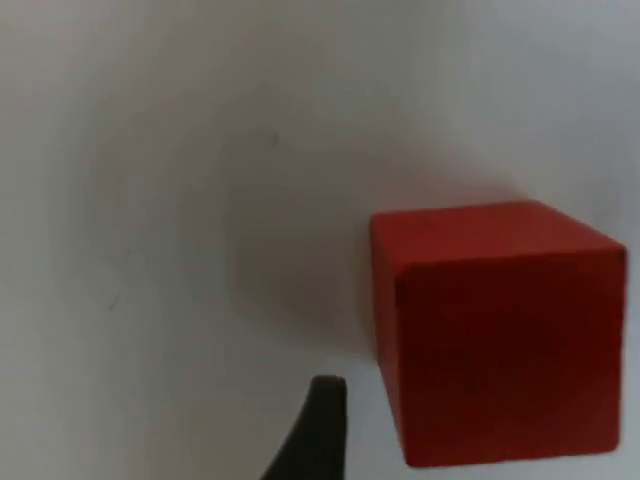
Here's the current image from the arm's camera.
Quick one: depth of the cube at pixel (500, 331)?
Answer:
Approximately 13 cm
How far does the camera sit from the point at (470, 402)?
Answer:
Approximately 14 cm
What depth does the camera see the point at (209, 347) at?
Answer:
Approximately 19 cm
